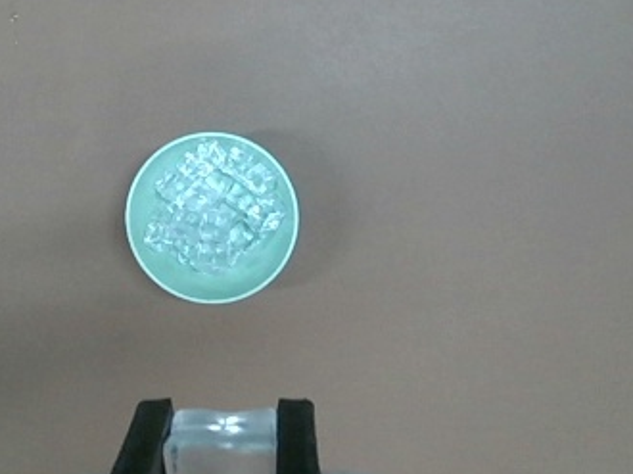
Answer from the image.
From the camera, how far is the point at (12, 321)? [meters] Roughly 0.631 m.
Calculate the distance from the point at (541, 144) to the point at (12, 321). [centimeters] approx 47.3 cm
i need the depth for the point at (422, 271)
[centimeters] Roughly 63.9 cm from the viewpoint.
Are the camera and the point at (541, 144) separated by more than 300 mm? Yes.
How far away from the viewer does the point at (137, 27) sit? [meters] I'd say 0.593 m.
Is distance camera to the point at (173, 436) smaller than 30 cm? Yes.
